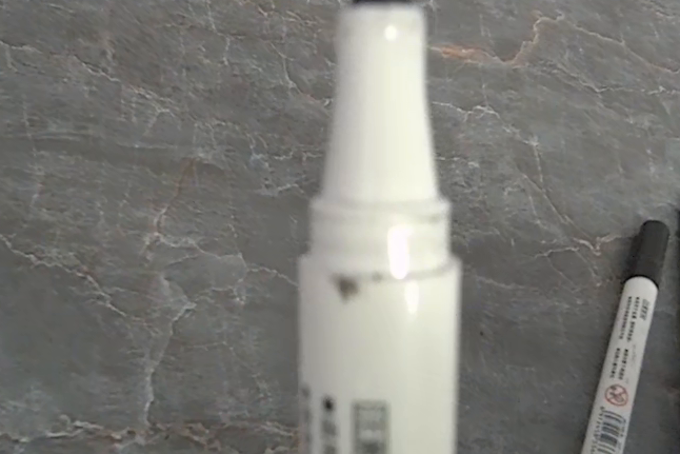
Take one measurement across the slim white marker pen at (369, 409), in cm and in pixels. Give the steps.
True span ~ 1.2 cm
Endpoints: (301, 409), (456, 409)
Apparent span = 456 - 301 = 155 px
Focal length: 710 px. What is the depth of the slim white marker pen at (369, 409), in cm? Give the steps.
Depth = focal length * true span / apparent span = 710 * 1.2 / 155 = 5.5 cm
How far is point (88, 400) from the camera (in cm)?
20.9
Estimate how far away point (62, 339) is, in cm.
21.3
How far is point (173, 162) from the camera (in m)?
0.25
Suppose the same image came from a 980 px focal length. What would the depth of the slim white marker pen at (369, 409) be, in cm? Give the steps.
Depth = focal length * true span / apparent span = 980 * 1.2 / 155 = 7.6 cm
